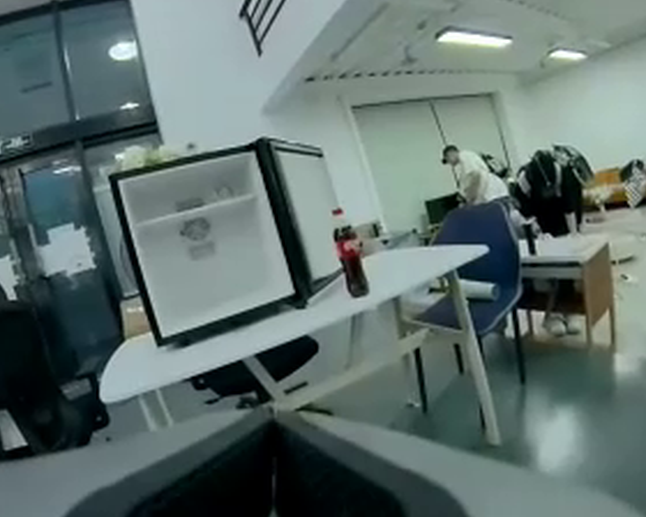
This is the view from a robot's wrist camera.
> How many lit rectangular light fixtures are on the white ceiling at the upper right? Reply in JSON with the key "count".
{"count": 2}
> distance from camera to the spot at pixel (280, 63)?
3.21 metres
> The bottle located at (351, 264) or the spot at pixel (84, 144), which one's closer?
the bottle located at (351, 264)
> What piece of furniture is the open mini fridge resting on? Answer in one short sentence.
The open mini fridge is resting on a white table.
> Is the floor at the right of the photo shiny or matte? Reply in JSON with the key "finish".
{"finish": "shiny"}
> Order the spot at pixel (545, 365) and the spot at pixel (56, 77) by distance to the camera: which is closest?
the spot at pixel (545, 365)
